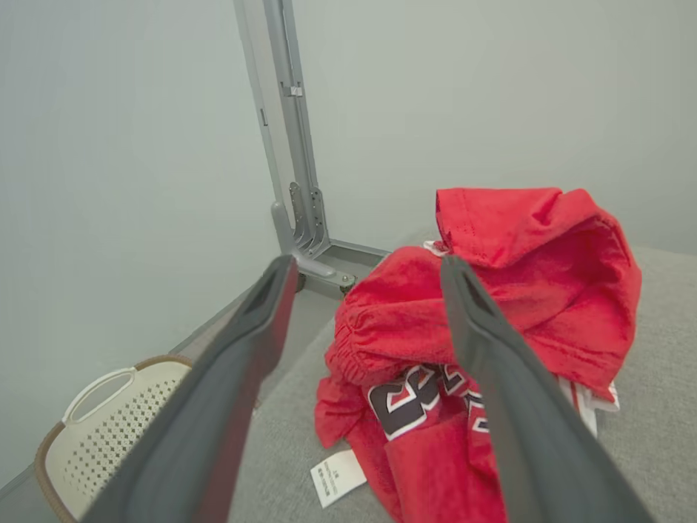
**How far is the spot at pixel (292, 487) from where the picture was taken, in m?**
0.231 meters.

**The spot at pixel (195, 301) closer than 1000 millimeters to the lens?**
Yep.

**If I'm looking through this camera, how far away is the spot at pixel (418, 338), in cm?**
20.7 centimeters.

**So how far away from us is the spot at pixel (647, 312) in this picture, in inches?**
11.9 inches.

